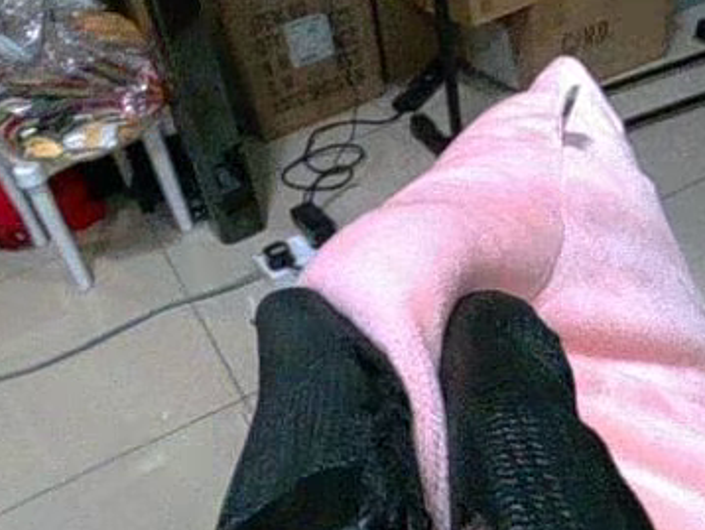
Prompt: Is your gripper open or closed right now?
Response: It is partly open, with the two black fingers apart and some pink fabric between them.

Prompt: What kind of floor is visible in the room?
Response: A light-coloured tiled floor

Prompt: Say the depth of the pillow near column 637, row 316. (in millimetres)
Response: 131 millimeters, roughly.

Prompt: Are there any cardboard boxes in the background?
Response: Yes, there are.

